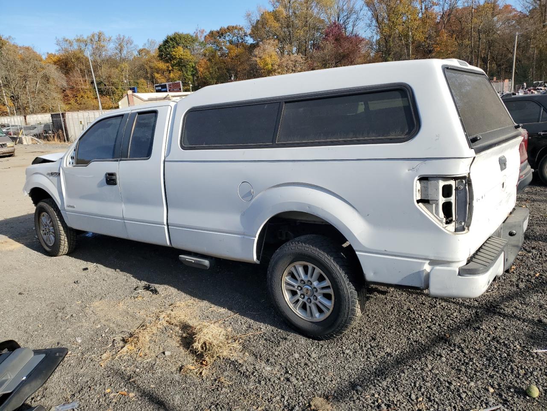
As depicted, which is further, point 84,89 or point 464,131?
point 84,89

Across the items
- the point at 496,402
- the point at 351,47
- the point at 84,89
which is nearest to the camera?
the point at 496,402

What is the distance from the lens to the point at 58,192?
217 inches

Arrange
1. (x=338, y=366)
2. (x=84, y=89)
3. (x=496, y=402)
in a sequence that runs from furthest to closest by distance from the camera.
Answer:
(x=84, y=89), (x=338, y=366), (x=496, y=402)

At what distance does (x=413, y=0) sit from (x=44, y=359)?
55.0m

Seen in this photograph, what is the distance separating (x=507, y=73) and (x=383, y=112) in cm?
5940

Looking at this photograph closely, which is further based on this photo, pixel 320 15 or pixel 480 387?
pixel 320 15

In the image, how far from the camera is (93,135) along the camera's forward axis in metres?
5.13

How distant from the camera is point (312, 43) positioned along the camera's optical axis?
47250 mm

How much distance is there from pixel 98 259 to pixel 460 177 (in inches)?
193

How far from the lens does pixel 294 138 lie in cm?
329

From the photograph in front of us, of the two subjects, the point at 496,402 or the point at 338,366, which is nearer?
the point at 496,402

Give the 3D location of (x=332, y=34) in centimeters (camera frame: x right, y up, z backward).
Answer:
(674, 1948, -4638)

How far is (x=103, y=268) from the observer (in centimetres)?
536

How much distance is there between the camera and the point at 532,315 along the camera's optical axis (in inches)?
134

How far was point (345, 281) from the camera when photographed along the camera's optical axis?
306cm

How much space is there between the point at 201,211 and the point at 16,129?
3794 cm

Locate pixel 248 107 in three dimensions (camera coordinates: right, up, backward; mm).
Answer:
(-223, 874, -3631)

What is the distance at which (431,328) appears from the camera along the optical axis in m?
3.39

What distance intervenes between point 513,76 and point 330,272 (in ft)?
162

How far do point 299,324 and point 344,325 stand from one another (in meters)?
0.41

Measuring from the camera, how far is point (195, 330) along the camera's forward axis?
3553 millimetres

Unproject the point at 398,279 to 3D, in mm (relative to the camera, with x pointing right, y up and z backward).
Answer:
(887, -526, -2891)
